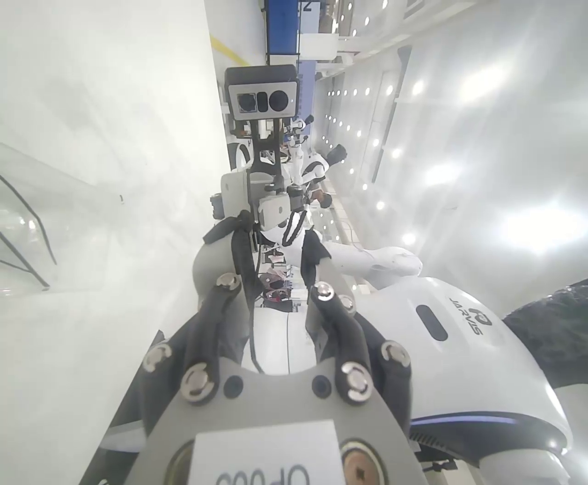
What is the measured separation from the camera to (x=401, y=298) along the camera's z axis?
1.397 ft

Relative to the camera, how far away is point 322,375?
63 mm

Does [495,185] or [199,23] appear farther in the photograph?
[495,185]

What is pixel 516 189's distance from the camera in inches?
116.62

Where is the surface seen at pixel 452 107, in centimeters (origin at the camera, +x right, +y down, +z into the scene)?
(312.4, -245.7, 376.7)

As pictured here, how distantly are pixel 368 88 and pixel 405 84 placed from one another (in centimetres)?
117.2

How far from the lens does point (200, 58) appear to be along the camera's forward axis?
18.73 inches

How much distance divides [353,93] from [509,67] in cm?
363.1

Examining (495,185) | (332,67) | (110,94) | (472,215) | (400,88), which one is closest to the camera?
(110,94)

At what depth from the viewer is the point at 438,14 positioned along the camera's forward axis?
3813 mm

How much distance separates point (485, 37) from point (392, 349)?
18.349 ft

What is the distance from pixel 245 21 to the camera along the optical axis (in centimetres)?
321.4

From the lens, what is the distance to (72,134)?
20.3 cm

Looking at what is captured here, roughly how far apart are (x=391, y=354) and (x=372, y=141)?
6797 mm

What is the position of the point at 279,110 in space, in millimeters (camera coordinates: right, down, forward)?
(-4, -126, 198)

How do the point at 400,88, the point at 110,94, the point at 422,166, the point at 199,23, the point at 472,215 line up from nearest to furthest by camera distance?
the point at 110,94, the point at 199,23, the point at 472,215, the point at 422,166, the point at 400,88

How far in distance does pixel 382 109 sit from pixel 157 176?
670.5cm

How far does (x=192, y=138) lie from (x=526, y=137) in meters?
4.476

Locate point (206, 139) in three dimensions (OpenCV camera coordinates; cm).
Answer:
(-19.5, -25.8, 52.1)

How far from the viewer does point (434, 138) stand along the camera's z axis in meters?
4.096

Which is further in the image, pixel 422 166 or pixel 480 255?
pixel 422 166

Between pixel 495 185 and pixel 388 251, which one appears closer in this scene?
pixel 388 251

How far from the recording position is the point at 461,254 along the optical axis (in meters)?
3.688
